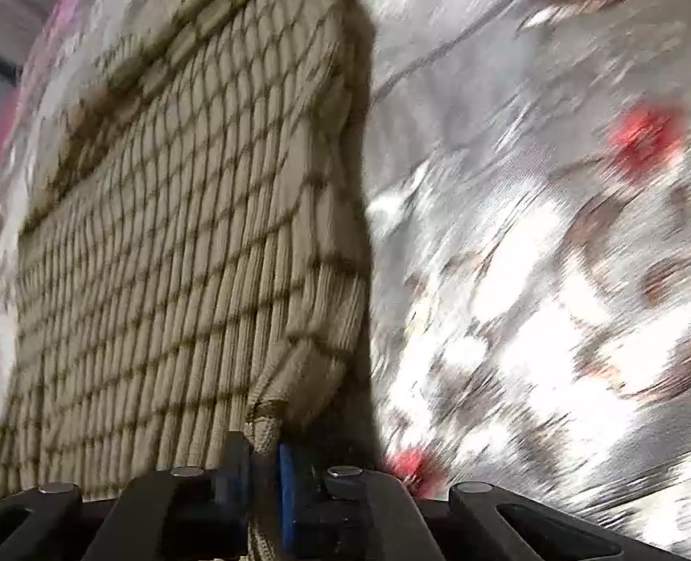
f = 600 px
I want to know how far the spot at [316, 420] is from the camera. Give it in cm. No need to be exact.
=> I'd estimate 17 centimetres.
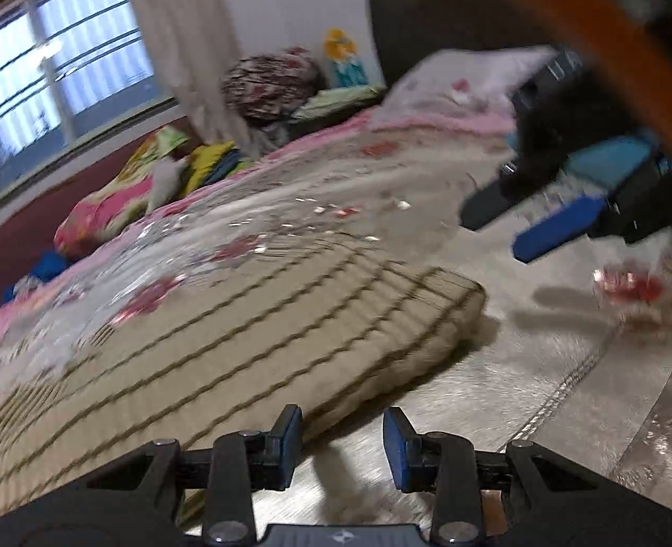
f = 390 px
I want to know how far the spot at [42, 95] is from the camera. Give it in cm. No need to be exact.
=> I'd estimate 177 centimetres.
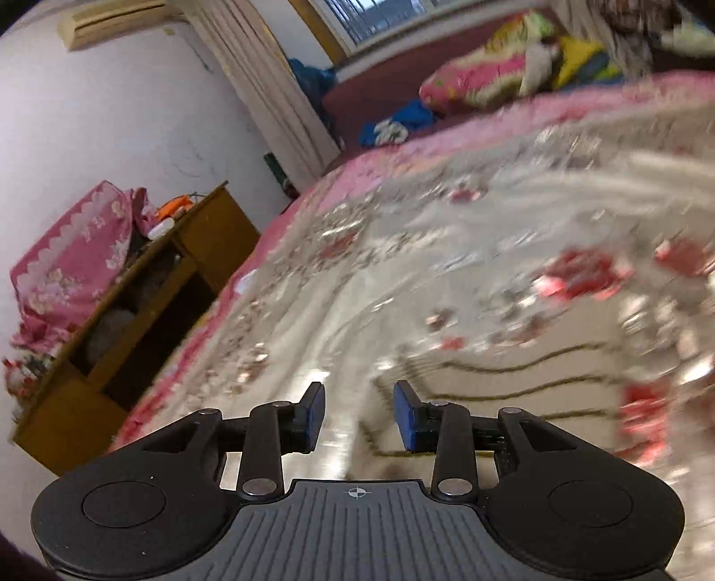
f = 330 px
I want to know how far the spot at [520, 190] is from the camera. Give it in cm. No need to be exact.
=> I'd estimate 46 centimetres.
